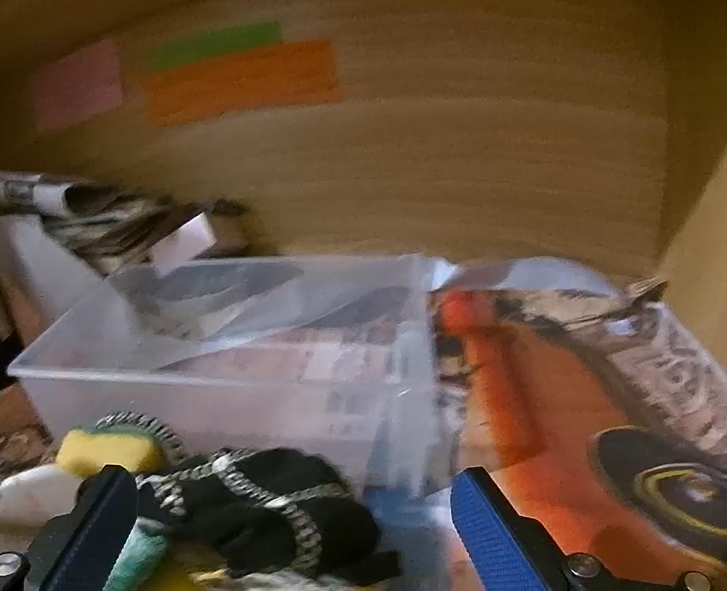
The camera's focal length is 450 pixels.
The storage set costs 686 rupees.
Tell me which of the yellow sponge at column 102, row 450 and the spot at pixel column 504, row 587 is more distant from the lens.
The yellow sponge at column 102, row 450
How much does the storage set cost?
The storage set costs 686 rupees.
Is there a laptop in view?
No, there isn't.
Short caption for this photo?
Clear bin among assorted clutter
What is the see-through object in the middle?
It is an open, clear plastic bin.
